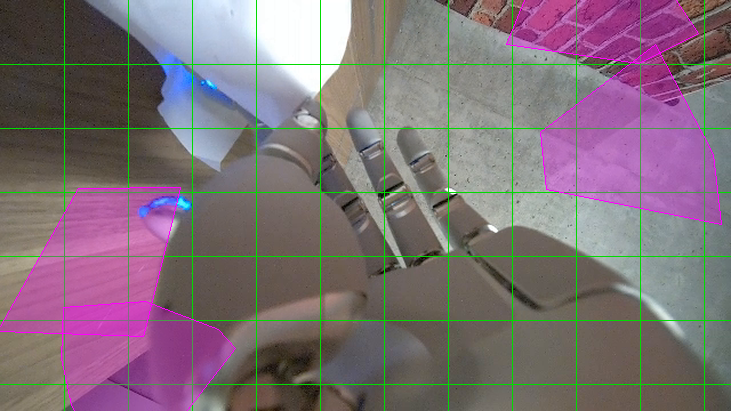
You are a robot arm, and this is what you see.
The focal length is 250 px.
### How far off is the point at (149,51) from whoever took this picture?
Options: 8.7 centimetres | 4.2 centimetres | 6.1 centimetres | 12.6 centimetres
12.6 centimetres

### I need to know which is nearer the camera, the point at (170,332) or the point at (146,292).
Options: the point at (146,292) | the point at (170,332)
the point at (170,332)

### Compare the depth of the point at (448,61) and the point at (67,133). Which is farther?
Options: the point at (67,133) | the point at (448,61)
the point at (448,61)

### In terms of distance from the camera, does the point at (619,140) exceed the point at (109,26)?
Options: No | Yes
Yes

